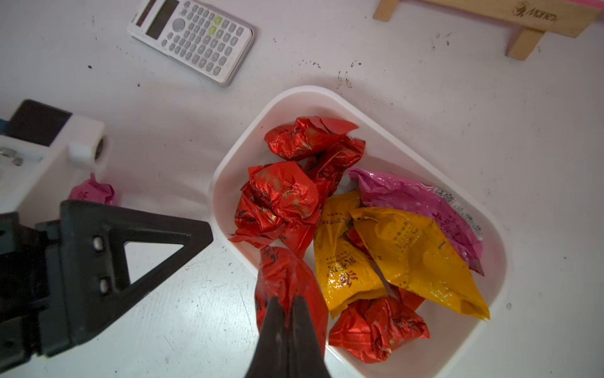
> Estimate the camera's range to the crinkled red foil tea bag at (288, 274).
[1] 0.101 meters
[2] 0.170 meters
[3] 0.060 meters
1
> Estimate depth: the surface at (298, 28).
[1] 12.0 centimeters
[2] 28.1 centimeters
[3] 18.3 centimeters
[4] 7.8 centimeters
2
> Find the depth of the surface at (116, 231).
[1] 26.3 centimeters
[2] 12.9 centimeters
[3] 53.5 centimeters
2
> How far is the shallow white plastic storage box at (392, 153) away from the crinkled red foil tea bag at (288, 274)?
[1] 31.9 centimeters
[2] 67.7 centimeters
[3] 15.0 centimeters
3
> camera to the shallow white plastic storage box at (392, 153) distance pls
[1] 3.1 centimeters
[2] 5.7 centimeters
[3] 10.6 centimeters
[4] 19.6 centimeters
4
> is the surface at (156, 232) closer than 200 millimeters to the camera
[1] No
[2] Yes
2
